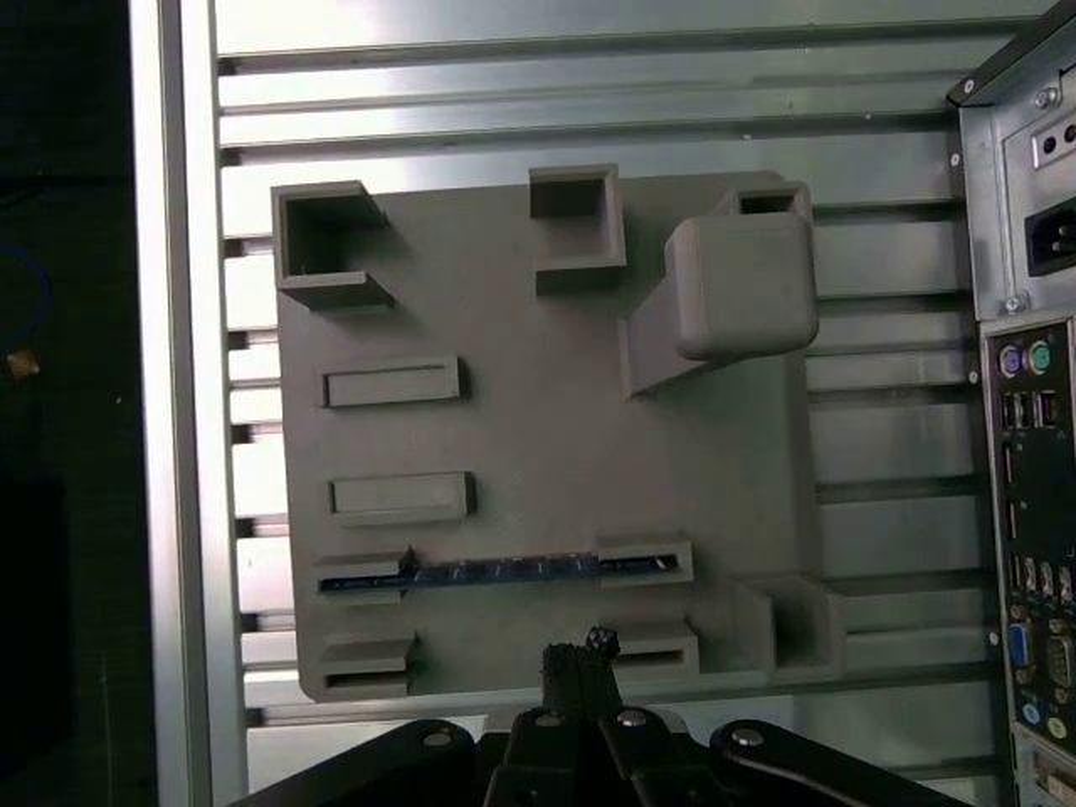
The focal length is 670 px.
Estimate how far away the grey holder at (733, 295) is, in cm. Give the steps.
Real span ≈ 3.1 cm
Edges: (695, 218), (735, 361)
Span in pixels = √((735 − 695)² + (361 − 218)²) = 148 px
Distance = focal length × real span ÷ span in pixels = 670 × 3.1 ÷ 148 = 14.0 cm
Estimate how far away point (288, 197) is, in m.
0.239
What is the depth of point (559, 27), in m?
0.287
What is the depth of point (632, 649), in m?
0.248
